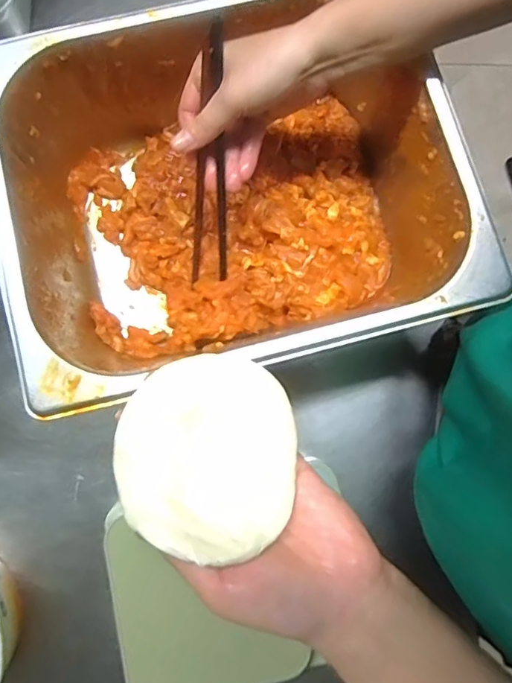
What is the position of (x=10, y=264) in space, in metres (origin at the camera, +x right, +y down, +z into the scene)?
(-0.160, -0.050, 0.343)

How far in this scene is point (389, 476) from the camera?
505 mm

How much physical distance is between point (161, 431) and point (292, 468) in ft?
0.25

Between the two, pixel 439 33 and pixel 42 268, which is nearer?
pixel 439 33

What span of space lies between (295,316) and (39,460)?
252 mm

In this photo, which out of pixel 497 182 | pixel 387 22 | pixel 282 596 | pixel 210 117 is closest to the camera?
pixel 282 596

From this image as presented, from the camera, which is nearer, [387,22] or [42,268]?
[387,22]

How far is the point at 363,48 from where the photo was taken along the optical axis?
33.4 centimetres

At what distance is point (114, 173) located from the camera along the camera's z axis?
1.613 ft

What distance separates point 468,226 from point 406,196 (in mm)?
81

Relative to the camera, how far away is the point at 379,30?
32.5 centimetres

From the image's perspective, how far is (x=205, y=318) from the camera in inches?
16.36

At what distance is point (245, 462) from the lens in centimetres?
32.1

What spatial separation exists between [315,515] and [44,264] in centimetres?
24.5

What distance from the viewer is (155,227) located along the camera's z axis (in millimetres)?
480

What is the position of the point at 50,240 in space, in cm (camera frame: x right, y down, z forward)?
(-15.9, -7.9, 40.6)

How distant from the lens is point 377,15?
317 mm

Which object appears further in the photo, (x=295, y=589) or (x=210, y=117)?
(x=210, y=117)

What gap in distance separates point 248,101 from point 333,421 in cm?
28.1

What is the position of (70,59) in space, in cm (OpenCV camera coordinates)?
(-13.6, -20.6, 36.7)

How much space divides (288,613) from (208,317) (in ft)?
0.66

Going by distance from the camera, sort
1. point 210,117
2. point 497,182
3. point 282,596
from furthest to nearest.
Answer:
1. point 497,182
2. point 210,117
3. point 282,596

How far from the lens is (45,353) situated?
1.106 ft
